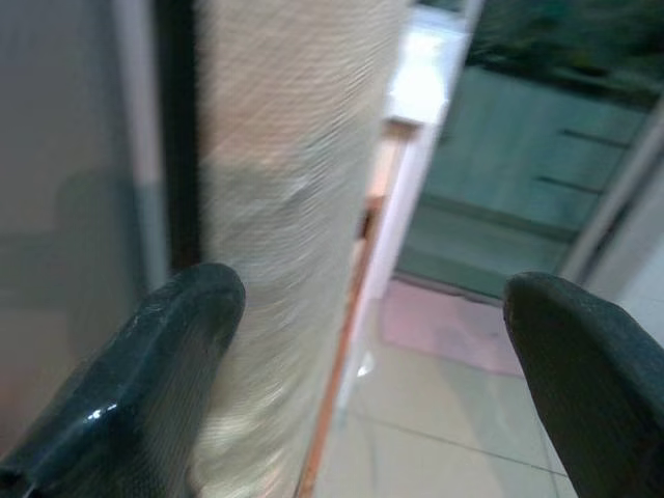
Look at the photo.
What's the z-distance of the surface at (375, 446) from the camera?
Answer: 97.5 cm
I want to know how far the surface at (142, 361) is from the camera.
Answer: 6.1 cm
distance from camera to the surface at (176, 377)?
Answer: 6.7 cm
